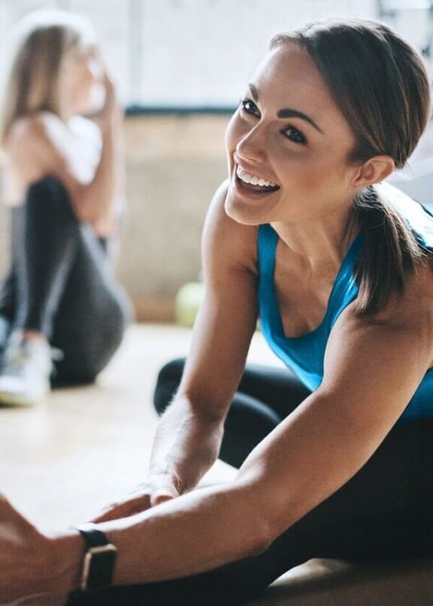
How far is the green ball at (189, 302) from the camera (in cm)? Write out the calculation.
Edges: (196, 281), (181, 326)
Real size ≈ 18.1 cm
Size in the image = √((196 - 181)² + (326 - 281)²) = 47 px
Focal length ≈ 920 px
Distance from the camera = focal length · real size / size in the image = 920 · 18.1 / 47 = 354.3 cm
